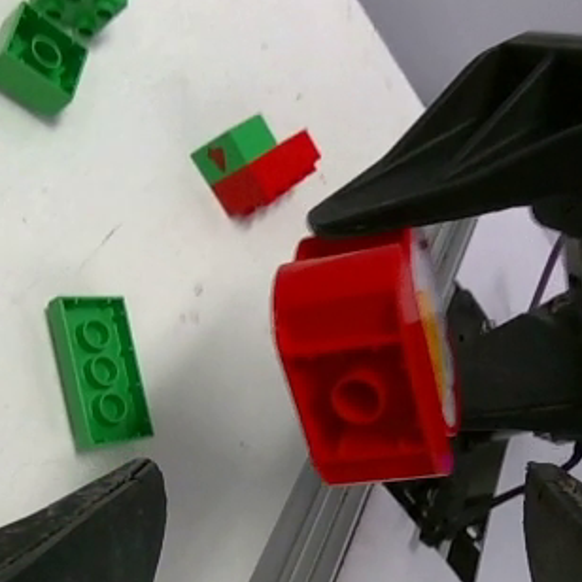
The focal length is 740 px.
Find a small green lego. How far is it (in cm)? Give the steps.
Location: (89, 325)
Opposite edges: (83, 297), (115, 443)
Apparent size = sqrt((115 - 83)^2 + (443 - 297)^2) = 149 px
Actual size: about 6.4 cm
Distance from the camera = focal length * actual size / apparent size = 740 * 6.4 / 149 = 31.8 cm
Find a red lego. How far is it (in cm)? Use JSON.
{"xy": [288, 165], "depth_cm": 41.0}
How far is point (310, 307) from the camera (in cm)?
17.3
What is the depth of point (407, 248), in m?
0.18
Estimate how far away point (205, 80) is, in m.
0.42
